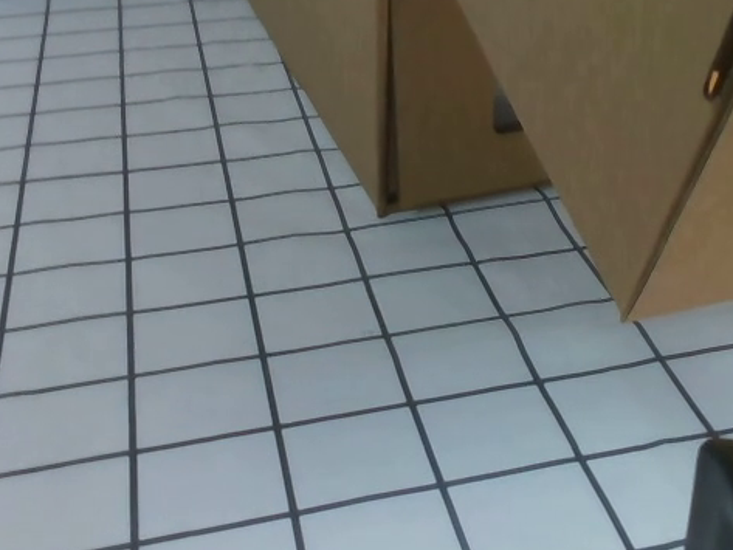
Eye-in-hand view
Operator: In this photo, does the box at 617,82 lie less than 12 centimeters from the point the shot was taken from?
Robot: nope
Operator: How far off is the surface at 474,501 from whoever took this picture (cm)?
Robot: 27.3
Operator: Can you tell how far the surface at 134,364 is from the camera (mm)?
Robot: 328
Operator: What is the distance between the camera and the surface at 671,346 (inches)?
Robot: 12.9
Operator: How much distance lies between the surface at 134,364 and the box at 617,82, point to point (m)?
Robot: 0.197
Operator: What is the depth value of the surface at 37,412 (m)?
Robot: 0.310
